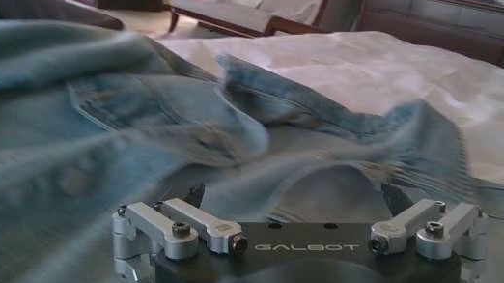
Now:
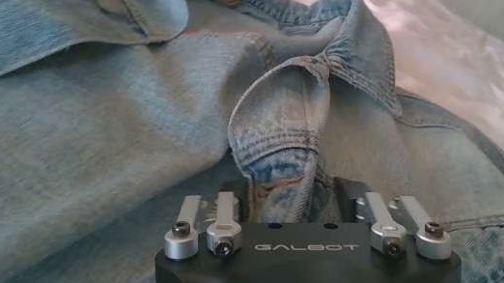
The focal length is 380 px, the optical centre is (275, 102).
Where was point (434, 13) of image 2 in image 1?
out of view
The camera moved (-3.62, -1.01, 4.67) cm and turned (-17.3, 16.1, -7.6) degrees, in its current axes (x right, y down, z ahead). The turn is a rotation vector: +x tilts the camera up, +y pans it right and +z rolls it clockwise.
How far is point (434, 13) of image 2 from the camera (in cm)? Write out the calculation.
In image 1: out of view, so can't triangulate
Depth by eye ≈ 105.8 cm
